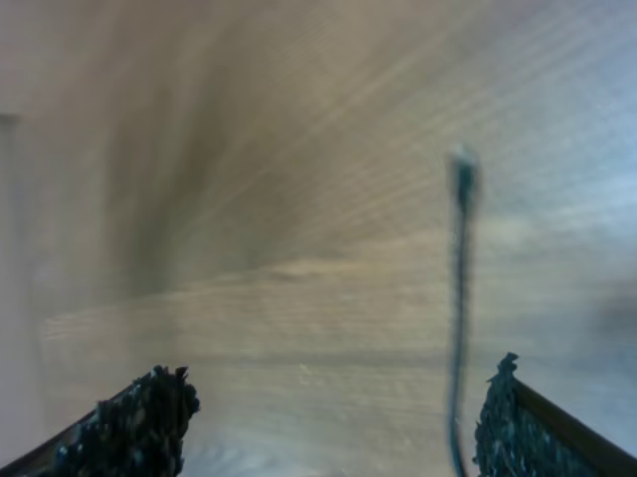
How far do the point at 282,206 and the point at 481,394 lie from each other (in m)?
0.189

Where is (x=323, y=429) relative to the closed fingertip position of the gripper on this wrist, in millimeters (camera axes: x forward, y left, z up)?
(228, 0, -109)

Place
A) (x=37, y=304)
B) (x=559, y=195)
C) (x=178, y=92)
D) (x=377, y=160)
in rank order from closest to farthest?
(x=559, y=195)
(x=377, y=160)
(x=178, y=92)
(x=37, y=304)

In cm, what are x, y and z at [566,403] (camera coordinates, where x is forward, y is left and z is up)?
(20.5, -12.2, -8.1)

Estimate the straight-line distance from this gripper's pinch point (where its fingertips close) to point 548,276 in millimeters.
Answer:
156

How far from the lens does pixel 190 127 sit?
410 millimetres

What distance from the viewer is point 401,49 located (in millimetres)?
250

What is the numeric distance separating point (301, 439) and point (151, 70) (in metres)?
0.383

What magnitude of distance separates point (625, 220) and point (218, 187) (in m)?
0.306

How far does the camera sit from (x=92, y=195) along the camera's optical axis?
1.916ft

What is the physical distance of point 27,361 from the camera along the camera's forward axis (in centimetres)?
81.5

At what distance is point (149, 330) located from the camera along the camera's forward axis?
505mm

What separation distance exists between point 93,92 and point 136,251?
0.719ft

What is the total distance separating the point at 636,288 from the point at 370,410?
17.7 centimetres

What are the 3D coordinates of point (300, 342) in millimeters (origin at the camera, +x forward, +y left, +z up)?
(331, 13, -80)

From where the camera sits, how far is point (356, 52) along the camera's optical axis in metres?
0.272

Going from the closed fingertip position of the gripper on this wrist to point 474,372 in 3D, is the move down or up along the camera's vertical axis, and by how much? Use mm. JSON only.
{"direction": "down", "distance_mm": 41}

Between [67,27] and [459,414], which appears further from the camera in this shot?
[67,27]

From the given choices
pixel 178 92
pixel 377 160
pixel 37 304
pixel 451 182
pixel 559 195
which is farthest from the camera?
pixel 37 304

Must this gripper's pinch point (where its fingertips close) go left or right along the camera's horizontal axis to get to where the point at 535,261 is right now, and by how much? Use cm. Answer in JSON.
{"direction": "right", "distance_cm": 10.4}

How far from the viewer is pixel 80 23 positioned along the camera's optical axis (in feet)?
1.863

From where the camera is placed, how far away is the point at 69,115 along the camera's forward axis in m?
0.616

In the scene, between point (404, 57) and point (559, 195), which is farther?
point (404, 57)

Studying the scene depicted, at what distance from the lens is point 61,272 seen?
2.295ft

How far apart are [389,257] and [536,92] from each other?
123 millimetres

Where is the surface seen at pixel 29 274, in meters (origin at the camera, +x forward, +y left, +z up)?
(0.825, 0.538, -0.068)

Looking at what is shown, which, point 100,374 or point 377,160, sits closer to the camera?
point 377,160
